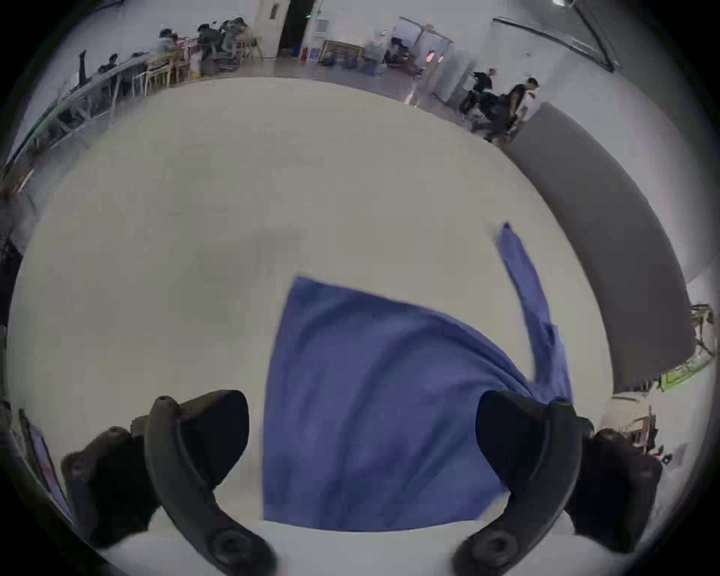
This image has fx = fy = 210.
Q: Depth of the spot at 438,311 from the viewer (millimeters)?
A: around 253 millimeters
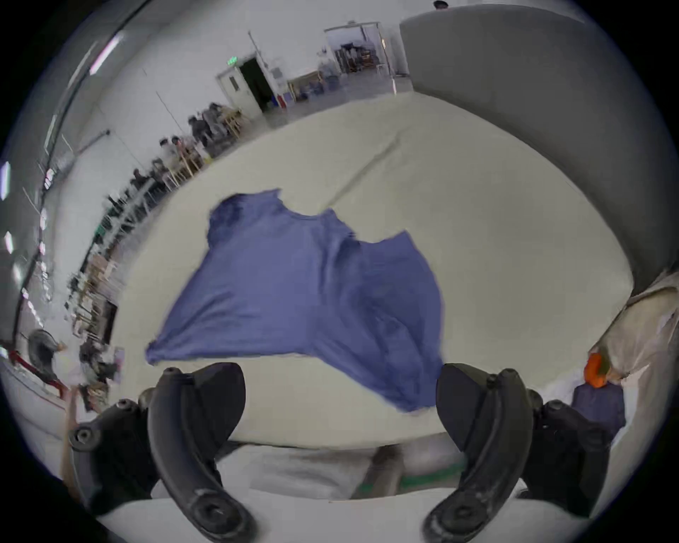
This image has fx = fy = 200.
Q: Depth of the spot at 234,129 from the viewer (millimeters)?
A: around 3861 millimeters
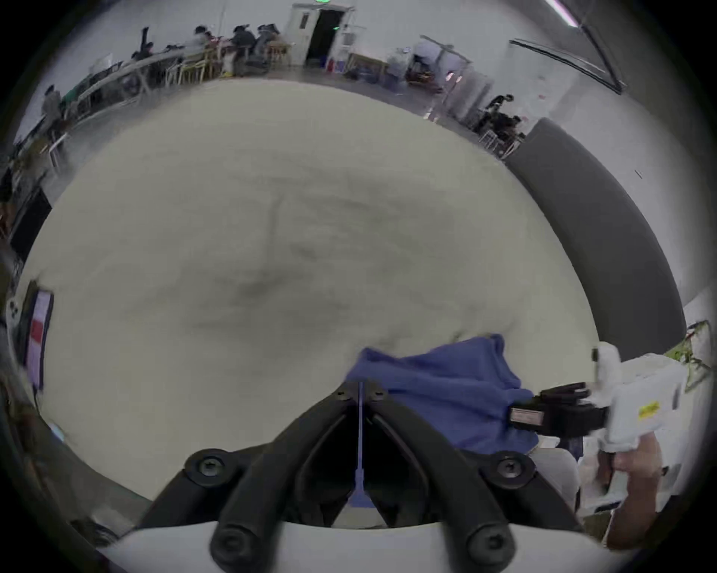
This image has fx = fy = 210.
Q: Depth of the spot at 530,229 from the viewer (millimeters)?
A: around 619 millimeters
